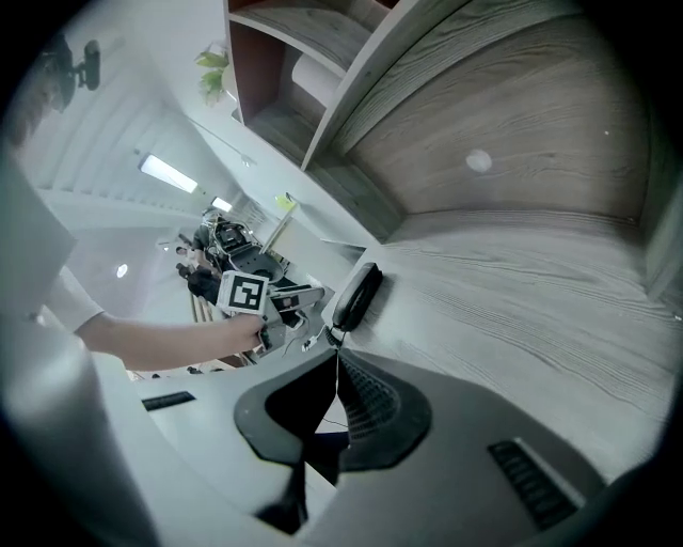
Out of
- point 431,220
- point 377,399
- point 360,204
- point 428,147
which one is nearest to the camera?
point 377,399

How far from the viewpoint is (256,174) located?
1.451 m

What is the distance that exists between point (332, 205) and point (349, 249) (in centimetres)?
88.9

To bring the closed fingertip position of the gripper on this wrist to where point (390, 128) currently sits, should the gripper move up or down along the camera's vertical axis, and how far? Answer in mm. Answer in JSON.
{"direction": "up", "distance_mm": 362}

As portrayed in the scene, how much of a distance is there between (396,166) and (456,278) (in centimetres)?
31.0

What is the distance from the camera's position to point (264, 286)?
260 mm

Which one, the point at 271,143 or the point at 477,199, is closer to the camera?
the point at 477,199

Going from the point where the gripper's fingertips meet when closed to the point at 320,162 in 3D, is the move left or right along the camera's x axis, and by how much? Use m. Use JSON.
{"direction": "left", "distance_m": 0.054}

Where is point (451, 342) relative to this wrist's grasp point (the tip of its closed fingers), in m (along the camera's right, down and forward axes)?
(0.177, 0.055, 0.104)

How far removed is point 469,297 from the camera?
22.7 centimetres

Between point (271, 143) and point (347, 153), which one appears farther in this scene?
point (347, 153)

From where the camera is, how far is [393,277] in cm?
40.1

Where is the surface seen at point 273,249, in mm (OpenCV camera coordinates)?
(-506, -172, 1131)

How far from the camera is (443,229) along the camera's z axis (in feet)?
1.156

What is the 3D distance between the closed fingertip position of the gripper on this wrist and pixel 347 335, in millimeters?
314

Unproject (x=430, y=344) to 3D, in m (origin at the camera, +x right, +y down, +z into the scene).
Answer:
(0.146, 0.119, 0.235)

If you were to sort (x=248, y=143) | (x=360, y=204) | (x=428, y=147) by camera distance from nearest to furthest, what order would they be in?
(x=428, y=147) < (x=360, y=204) < (x=248, y=143)

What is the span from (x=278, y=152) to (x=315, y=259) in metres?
0.901

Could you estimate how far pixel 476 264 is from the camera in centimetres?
24.4

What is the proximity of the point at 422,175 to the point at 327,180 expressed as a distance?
0.254 metres

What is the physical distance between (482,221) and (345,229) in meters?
1.138

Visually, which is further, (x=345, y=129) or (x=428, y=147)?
(x=345, y=129)

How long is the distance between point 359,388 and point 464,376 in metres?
0.198

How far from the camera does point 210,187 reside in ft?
8.555

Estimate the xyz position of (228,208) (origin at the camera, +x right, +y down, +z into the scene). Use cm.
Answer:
(-282.7, -159.6, 338.6)

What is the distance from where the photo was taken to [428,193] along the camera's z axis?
1.226 ft

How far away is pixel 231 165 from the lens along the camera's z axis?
178.7 centimetres
